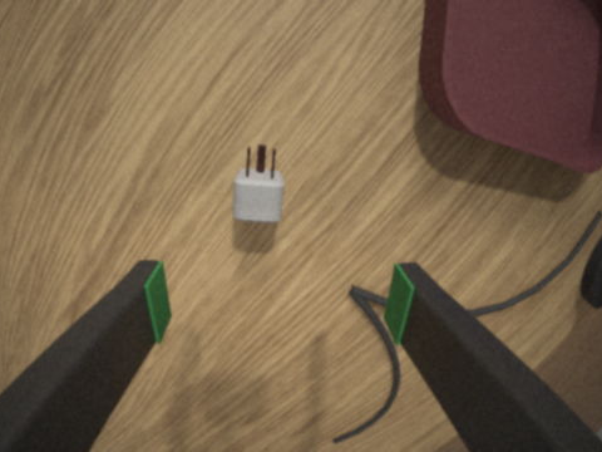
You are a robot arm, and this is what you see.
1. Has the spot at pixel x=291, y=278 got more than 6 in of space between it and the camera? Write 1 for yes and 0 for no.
1
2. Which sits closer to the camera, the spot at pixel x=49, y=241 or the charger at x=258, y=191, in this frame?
the charger at x=258, y=191
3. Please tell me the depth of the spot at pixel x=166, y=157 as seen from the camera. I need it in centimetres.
It's about 17.9 cm away.
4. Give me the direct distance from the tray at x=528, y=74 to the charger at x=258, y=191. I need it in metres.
I get 0.199 m.
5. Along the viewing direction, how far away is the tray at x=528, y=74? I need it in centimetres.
17.5 cm from the camera.
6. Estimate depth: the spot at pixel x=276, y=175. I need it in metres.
Depth: 0.176 m.
